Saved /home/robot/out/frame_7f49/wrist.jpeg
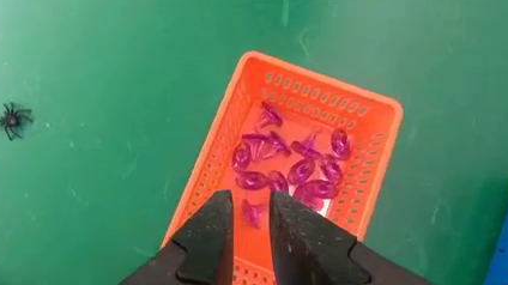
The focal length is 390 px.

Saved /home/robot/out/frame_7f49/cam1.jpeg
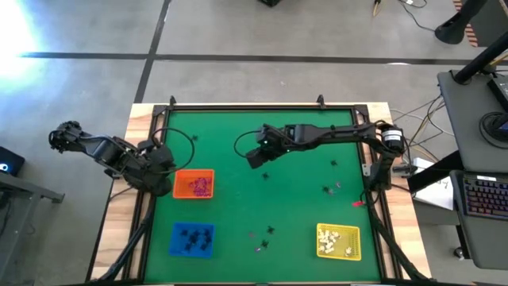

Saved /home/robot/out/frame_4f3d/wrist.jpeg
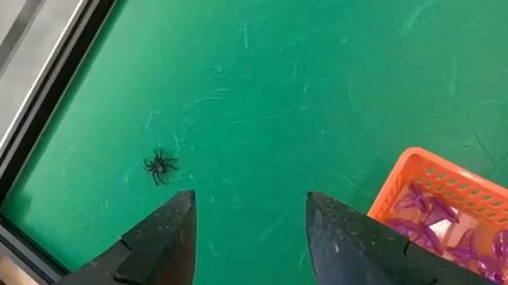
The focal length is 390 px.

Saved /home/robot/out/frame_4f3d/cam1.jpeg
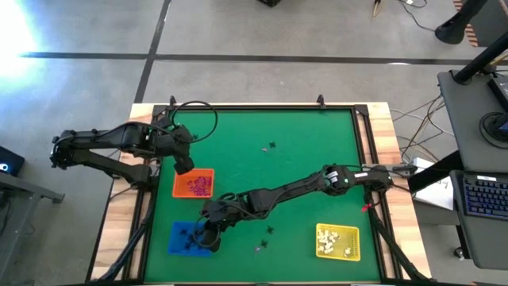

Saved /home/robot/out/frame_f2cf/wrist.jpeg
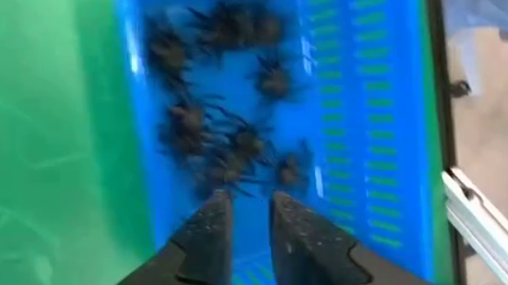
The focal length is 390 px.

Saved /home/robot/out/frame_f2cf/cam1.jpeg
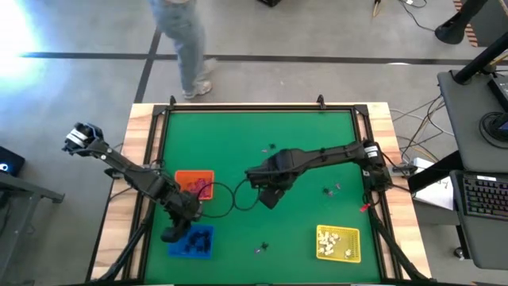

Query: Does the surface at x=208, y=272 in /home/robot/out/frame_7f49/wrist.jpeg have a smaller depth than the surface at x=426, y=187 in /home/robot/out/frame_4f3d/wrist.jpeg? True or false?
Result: true
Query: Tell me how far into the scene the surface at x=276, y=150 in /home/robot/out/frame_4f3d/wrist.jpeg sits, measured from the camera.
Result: 331 mm
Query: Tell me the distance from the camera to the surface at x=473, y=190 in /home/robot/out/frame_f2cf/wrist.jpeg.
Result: 269 mm
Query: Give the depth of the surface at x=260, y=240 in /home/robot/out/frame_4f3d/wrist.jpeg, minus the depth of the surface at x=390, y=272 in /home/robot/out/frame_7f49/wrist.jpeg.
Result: 256 mm
